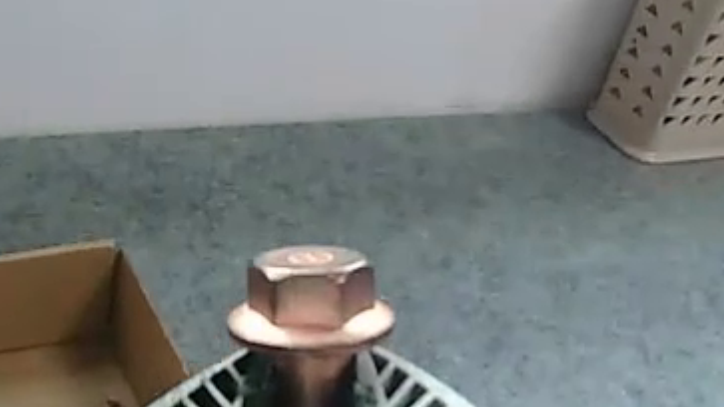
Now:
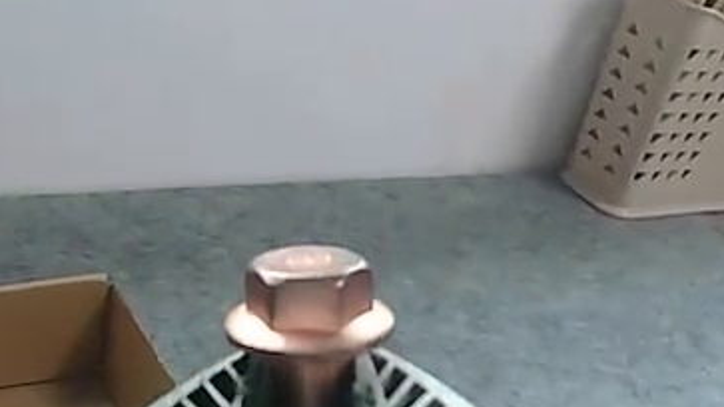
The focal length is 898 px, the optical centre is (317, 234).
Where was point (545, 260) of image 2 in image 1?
[565, 210]
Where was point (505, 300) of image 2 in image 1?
[521, 255]
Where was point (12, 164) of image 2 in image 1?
[23, 104]
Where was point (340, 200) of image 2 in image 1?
[358, 142]
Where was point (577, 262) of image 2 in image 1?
[598, 212]
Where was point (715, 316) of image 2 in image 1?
out of view
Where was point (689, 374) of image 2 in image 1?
[702, 337]
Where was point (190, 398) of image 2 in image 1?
on the gripper
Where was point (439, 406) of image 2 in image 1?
on the gripper
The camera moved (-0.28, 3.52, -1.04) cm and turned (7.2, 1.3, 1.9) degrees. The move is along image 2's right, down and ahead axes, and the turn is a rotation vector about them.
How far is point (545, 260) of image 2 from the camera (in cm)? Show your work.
Same point in image 1: (565, 210)
Lens distortion: small
Without the rotation = (565, 210) rotated by (-7.2, -1.3, -1.9) degrees = (545, 315)
Disparity in y = 315 - 260 = 55 px
Pixels from centre = 315 - 234 = 81 px
Depth = (focal length * move down - pixels from centre * move ahead) / disparity = (898 * 3.52 - 81 * (-1.04)) / 55 = (3160.96 - (-84.24)) / 55 = 3245.2 / 55 = 59.0 cm
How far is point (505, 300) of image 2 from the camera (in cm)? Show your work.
Same point in image 1: (521, 255)
Lens distortion: small
Without the rotation = (521, 255) rotated by (-7.2, -1.3, -1.9) degrees = (504, 362)
Disparity in y = 362 - 300 = 62 px
Pixels from centre = 362 - 234 = 128 px
Depth = (focal length * move down - pixels from centre * move ahead) / disparity = (898 * 3.52 - 128 * (-1.04)) / 62 = (3160.96 - (-133.12)) / 62 = 3294.08 / 62 = 53.1 cm
